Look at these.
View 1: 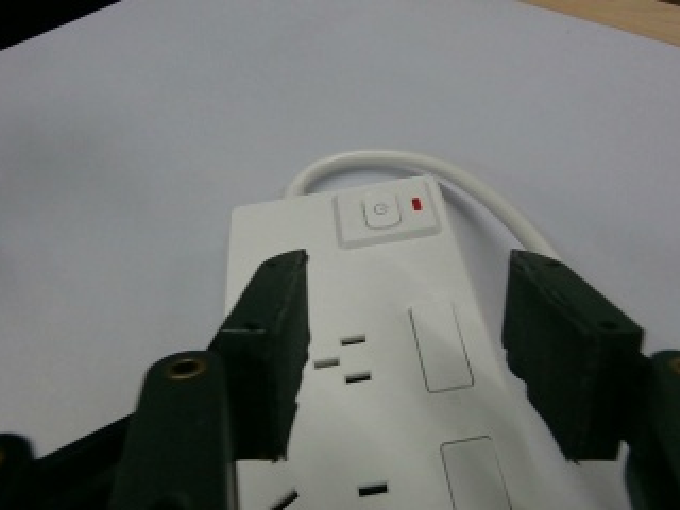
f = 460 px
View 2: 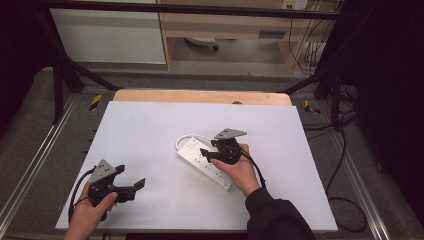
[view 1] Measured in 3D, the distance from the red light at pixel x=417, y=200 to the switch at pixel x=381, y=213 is 15mm.
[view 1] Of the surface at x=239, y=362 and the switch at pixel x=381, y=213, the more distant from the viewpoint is the switch at pixel x=381, y=213.
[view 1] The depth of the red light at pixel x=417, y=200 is 176mm.
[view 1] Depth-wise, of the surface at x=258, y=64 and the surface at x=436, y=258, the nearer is the surface at x=436, y=258.
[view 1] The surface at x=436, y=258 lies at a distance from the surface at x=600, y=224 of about 83mm.
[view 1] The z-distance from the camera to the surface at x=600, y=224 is 189mm.
